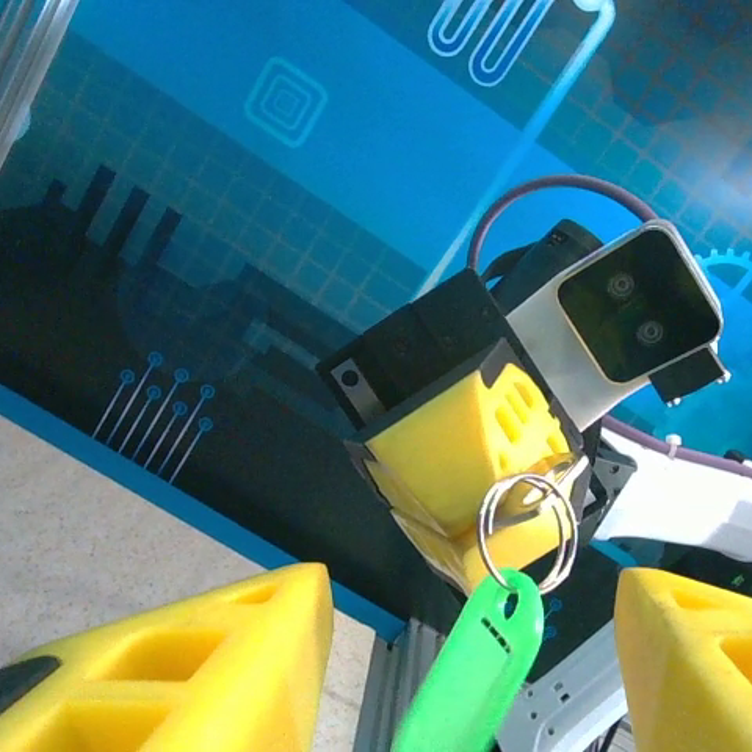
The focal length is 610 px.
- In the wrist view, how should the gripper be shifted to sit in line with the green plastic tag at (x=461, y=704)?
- left by 0.2 cm / down by 1.9 cm
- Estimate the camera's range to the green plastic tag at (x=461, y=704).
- 9.8 cm
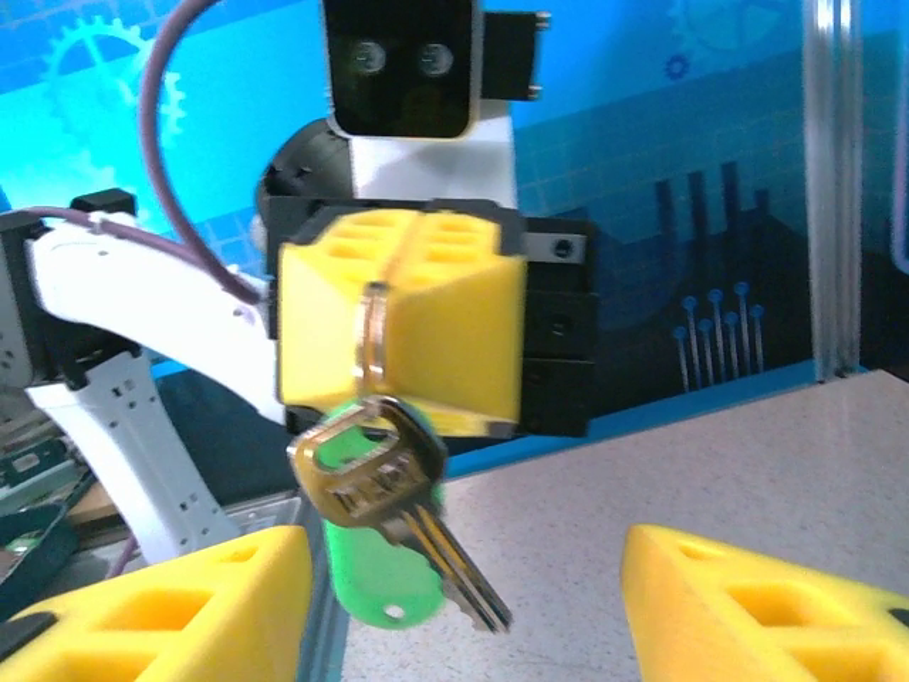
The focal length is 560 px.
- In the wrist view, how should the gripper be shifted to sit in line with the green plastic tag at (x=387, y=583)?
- left by 1.3 cm / down by 0.7 cm
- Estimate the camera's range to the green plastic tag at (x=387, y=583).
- 9.6 cm
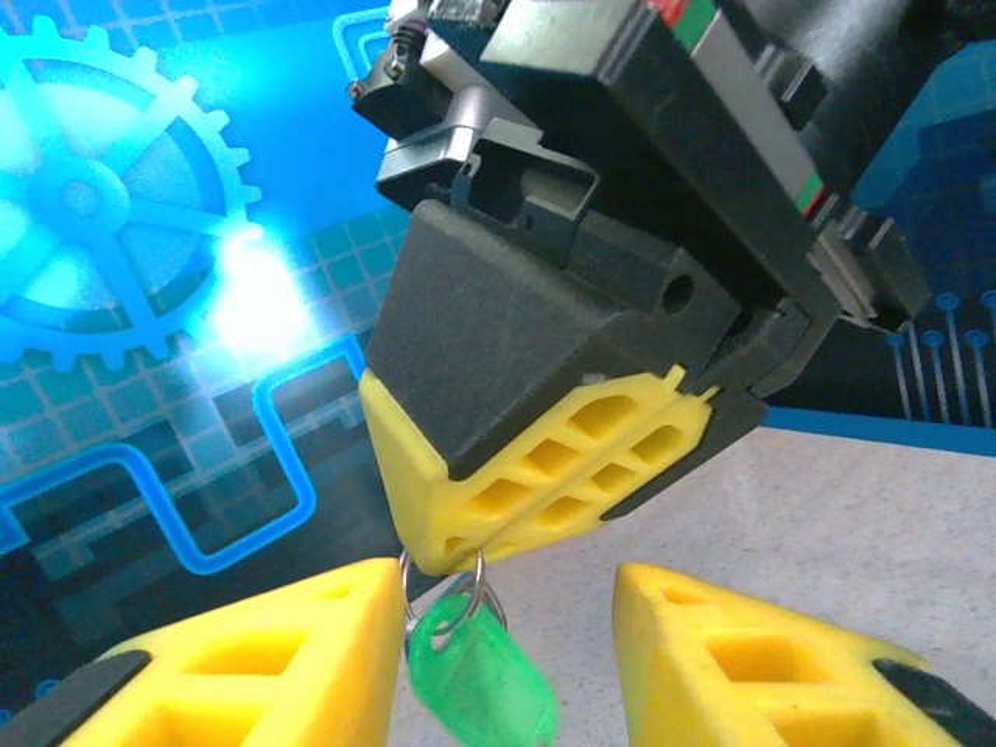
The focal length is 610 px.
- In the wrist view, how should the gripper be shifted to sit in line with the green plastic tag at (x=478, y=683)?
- left by 0.5 cm / down by 2.7 cm
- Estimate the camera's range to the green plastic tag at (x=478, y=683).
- 10.9 cm
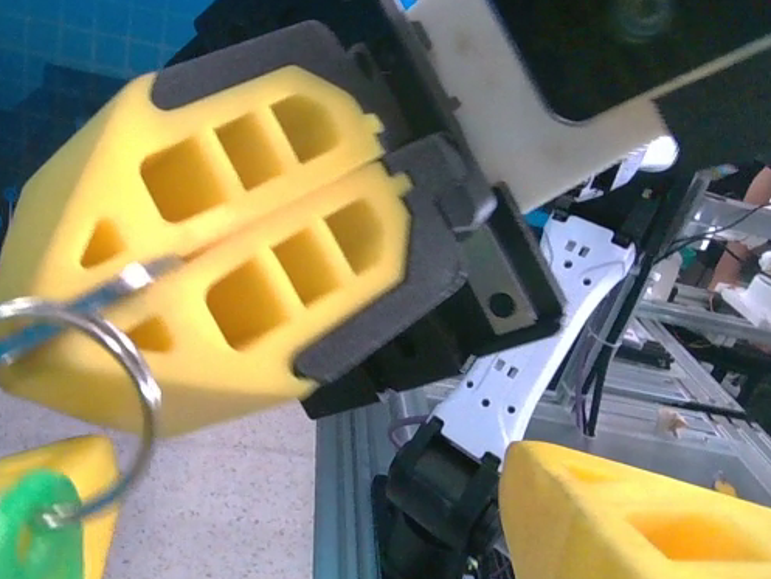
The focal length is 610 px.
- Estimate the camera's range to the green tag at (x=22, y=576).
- 6.5 cm
